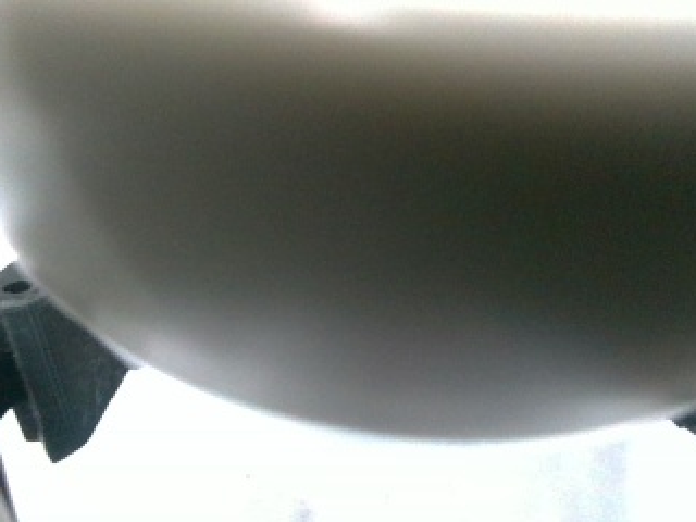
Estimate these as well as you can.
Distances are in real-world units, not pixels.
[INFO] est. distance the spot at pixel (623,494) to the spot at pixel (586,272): 14.0 centimetres.
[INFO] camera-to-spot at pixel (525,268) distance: 6.7 centimetres.
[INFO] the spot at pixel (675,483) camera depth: 16.7 centimetres.
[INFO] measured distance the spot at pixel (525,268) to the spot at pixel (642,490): 14.8 centimetres.
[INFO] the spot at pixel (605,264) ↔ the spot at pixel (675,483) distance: 15.0 centimetres.
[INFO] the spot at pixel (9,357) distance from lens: 6.9 centimetres.
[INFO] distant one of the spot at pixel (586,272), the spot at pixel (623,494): The spot at pixel (623,494).
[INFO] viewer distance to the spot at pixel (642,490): 16.5 centimetres.
